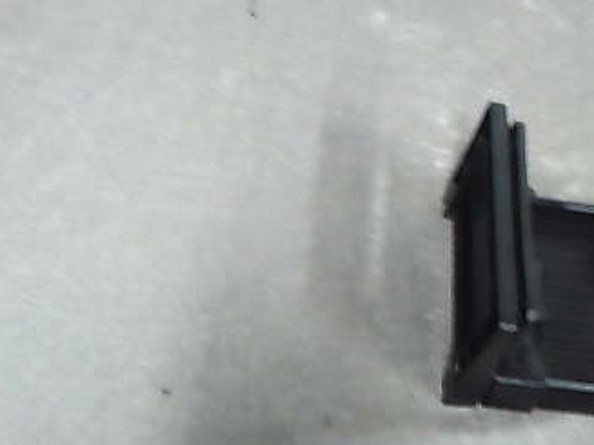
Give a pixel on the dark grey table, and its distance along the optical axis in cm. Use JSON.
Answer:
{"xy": [73, 206], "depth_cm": 41.4}

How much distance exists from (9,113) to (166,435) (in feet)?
0.64

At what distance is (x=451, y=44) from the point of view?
511 mm

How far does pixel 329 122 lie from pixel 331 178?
3.9cm

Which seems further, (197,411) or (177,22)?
(177,22)

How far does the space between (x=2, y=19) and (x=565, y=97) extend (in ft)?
1.07

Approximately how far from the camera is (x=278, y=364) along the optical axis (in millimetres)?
378

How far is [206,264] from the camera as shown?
15.90 inches

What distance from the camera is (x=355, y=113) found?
0.47m

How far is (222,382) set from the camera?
37.0 cm

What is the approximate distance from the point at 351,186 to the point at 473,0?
6.96 inches

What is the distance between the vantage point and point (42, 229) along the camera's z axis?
0.41 meters

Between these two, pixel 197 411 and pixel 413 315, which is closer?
pixel 197 411

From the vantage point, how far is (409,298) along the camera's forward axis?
40.6cm

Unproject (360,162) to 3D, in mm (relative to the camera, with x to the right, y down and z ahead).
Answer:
(35, -33, 451)

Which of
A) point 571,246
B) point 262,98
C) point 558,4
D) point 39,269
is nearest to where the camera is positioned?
point 39,269

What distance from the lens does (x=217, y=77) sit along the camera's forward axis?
1.552 ft

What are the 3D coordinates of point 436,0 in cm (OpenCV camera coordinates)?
(8.9, -14.1, 53.2)
